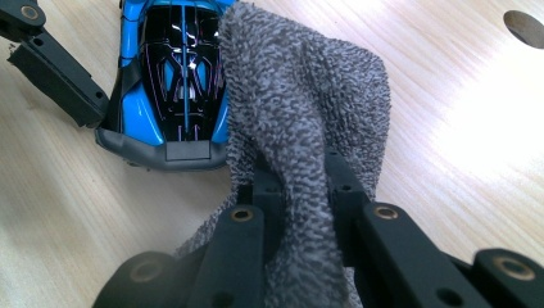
farther from camera: the car located at (173, 71) or the grey terry cloth located at (289, 96)?
A. the car
B. the grey terry cloth
=> A
Work out how far point (73, 214) is from the camera's viewpoint.
A. 0.123 meters
B. 0.040 meters
C. 0.058 meters
D. 0.084 meters
=> A
What depth does the camera see point (71, 87) at?
A. 0.984 meters
B. 0.233 meters
C. 0.478 meters
D. 0.113 meters
=> D
In three-dimensional space, how far apart are the car located at (173, 71) and the grey terry cloth located at (289, 96)?
A. 0.210 meters
B. 0.119 meters
C. 0.068 meters
D. 0.370 meters
=> C
Point (122, 244) — depth?
A. 0.121 meters
B. 0.475 meters
C. 0.240 meters
=> A
Range to point (208, 91)?
A. 0.127 meters
B. 0.089 meters
=> A
how far away is point (180, 45) from the camera in this shot
A. 0.135 meters
B. 0.063 meters
=> A
Where along the depth axis is point (69, 208), counting from the camera?
A. 0.123 meters
B. 0.060 meters
=> A
